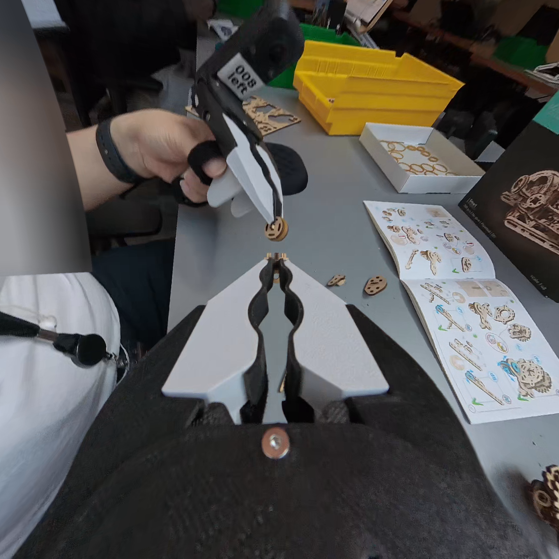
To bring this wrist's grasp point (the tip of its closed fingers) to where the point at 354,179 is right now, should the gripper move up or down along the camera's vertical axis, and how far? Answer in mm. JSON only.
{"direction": "up", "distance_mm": 160}

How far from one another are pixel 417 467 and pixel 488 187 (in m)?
0.462

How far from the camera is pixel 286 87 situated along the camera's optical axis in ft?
2.124

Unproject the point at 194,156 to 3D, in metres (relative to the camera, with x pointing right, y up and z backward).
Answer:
(-0.076, 0.109, -0.209)

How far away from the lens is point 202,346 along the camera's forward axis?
77 mm

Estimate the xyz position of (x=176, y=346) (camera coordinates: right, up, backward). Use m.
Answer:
(-0.034, -0.022, -0.077)

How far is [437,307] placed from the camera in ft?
0.863

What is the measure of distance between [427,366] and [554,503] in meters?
0.105

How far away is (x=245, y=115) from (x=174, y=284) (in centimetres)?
19.0

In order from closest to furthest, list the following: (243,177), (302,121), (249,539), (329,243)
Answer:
(249,539) → (243,177) → (329,243) → (302,121)

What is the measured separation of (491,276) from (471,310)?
86 mm

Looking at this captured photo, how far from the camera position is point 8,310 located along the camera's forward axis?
0.645ft

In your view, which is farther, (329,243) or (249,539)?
(329,243)

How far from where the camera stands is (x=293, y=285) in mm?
108

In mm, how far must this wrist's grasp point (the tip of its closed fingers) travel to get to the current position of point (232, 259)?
131

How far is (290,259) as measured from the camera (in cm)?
28.4

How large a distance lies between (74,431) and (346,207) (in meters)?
0.417

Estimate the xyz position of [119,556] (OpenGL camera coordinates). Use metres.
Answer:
(-0.025, -0.044, -0.037)

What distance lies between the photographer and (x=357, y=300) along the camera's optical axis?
0.264m

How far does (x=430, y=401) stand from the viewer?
0.062 m

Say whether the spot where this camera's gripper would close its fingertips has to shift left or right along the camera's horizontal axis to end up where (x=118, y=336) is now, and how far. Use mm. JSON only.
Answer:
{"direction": "left", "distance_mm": 204}

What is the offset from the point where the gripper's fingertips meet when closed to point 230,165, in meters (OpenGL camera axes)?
(-0.038, 0.080, -0.038)

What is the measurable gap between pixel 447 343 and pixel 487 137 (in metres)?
0.502

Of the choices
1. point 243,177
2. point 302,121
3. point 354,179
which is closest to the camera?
point 243,177

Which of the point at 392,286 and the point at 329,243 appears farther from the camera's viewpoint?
the point at 329,243

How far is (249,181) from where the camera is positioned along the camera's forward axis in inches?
7.42
